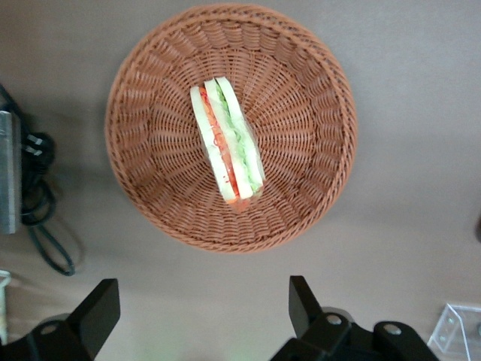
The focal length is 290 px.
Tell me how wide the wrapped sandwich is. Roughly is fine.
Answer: Close to 5 cm.
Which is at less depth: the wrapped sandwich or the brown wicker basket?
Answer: Pretty sure it's the wrapped sandwich.
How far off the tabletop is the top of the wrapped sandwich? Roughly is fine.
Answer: Its top is 13 cm up.
